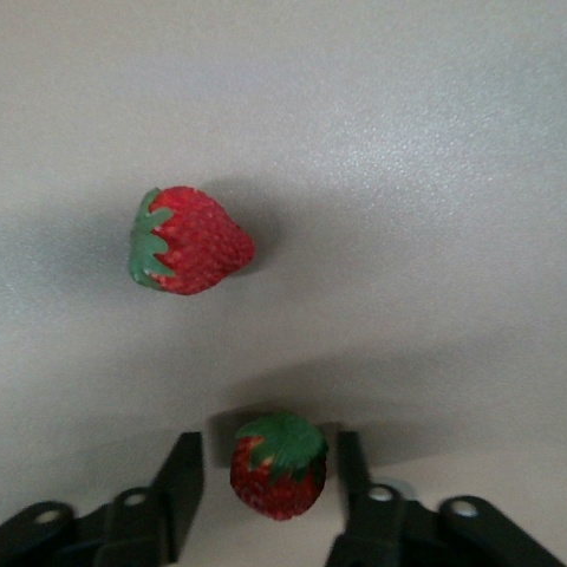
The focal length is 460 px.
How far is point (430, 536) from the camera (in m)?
0.105
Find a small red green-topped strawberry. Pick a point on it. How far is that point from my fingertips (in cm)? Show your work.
Where the fingertips would meet: at (269, 451), depth: about 16.4 cm
Small red green-topped strawberry: at (279, 454), depth: about 14.4 cm
Ahead = object depth - fingertip depth = 14.4 - 16.4 = -2.0 cm
Right of the fingertips: about 0.4 cm
Down from the fingertips: about -0.7 cm
Total distance = sqrt(ahead^2 + right^2 + down^2) = sqrt((-2.0)^2 + 0.4^2 + (-0.7)^2) = 2.2 cm
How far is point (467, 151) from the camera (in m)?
0.151
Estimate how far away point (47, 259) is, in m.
0.158
